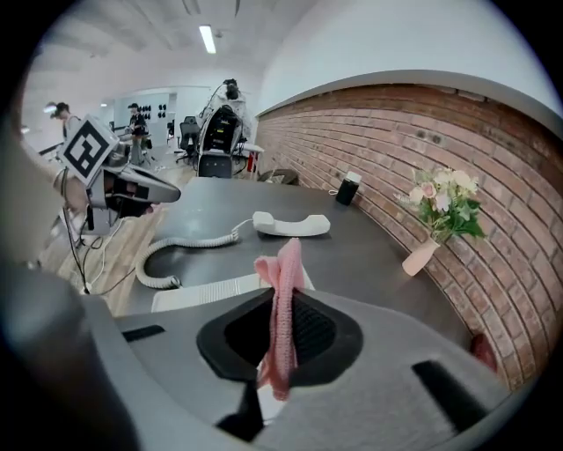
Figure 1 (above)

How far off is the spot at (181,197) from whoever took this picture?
0.351 m
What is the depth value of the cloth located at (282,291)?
0.097 m
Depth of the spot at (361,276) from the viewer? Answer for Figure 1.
0.272 m
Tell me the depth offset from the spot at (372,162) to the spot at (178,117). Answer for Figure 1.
2.055 m
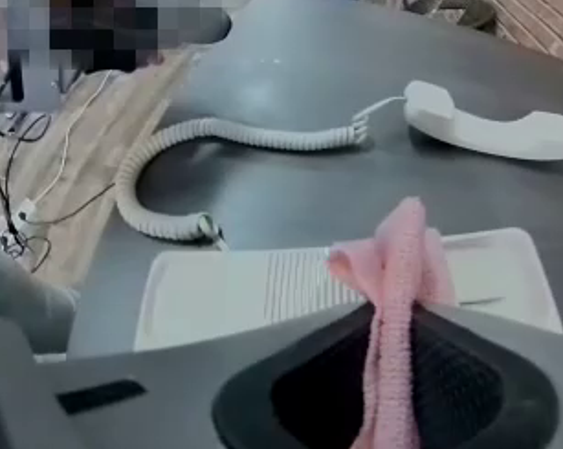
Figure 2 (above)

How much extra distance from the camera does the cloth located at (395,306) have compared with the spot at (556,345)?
0.050 m
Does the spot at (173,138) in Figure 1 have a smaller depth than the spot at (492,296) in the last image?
no
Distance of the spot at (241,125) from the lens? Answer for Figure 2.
0.231 m
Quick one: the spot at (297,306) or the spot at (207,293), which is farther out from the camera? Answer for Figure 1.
the spot at (207,293)
